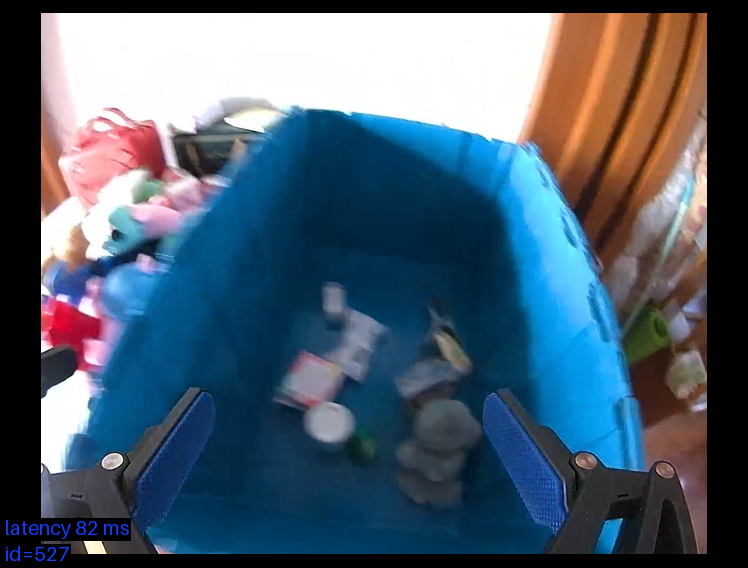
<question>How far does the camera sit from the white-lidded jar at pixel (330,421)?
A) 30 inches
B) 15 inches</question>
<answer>B)</answer>
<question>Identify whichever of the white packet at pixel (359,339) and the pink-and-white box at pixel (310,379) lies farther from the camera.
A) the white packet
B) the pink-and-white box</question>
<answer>A)</answer>
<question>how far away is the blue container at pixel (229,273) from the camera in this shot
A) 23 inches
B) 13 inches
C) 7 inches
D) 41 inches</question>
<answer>B)</answer>
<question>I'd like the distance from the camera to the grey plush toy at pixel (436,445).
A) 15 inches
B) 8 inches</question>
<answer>A)</answer>
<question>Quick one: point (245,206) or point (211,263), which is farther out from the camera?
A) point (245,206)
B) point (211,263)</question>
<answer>A)</answer>
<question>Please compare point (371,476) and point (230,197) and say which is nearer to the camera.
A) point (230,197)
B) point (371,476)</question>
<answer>A)</answer>
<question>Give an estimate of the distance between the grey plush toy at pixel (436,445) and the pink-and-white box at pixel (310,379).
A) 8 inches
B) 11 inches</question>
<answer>A)</answer>
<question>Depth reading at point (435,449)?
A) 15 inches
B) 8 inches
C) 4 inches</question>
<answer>A)</answer>
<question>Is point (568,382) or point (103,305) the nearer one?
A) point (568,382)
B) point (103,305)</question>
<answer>A)</answer>
